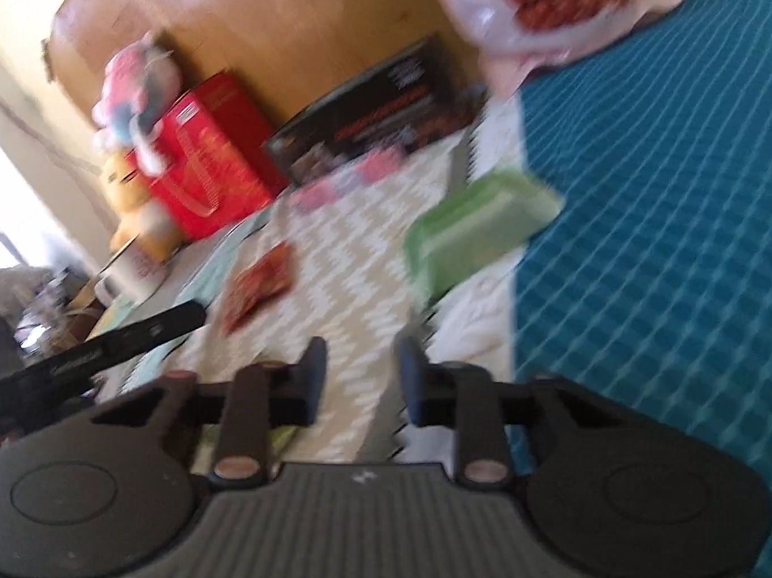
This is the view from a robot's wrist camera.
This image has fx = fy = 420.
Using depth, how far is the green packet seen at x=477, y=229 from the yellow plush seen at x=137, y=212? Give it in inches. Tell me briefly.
It's about 25.1 inches.
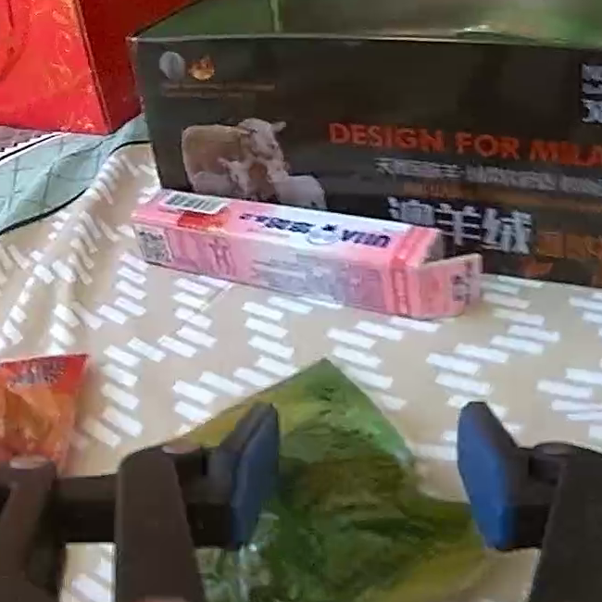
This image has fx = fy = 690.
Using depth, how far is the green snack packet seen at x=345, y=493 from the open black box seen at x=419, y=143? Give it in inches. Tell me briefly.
It's about 4.5 inches.
